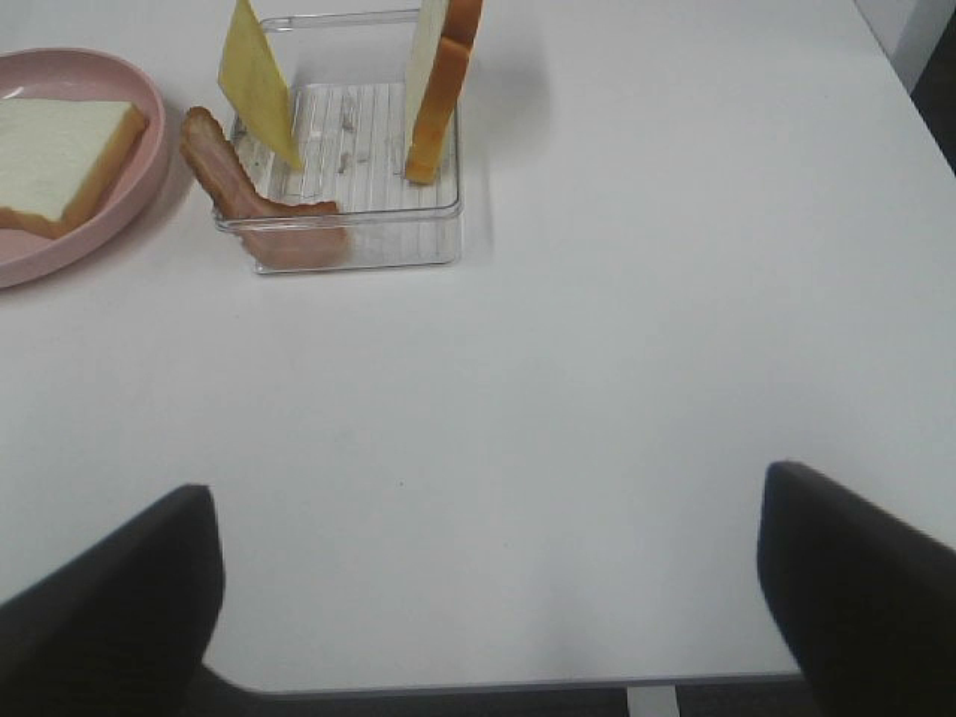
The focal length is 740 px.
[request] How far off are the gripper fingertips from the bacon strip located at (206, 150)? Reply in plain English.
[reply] 32.6 centimeters away.
